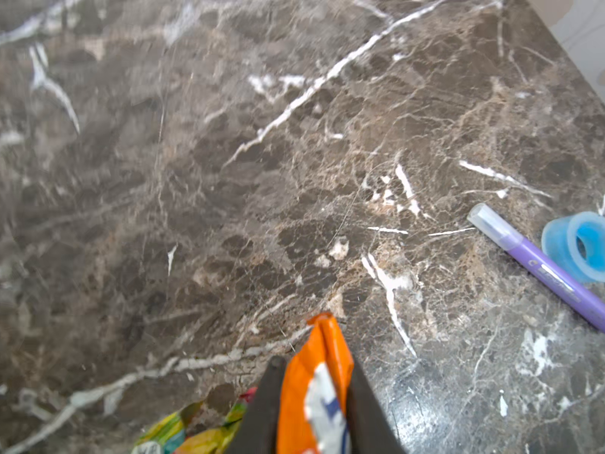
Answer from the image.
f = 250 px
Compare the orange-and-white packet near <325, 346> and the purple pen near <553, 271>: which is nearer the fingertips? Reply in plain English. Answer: Looking at the orange-and-white packet near <325, 346> and the purple pen near <553, 271>, the one closer to the robot's fingers is the orange-and-white packet.
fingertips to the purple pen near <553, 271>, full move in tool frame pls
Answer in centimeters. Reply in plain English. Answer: In gripper coordinates, the offset from the fingertips to the purple pen near <553, 271> is 17.4 centimeters to the right, 2.2 centimeters down and 8.7 centimeters forward.
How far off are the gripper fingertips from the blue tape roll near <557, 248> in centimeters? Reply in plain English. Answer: The gap from the gripper tips to the blue tape roll near <557, 248> is around 21.1 centimeters.
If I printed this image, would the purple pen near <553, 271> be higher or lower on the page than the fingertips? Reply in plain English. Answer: In the image, the purple pen near <553, 271> appears higher than the fingertips.
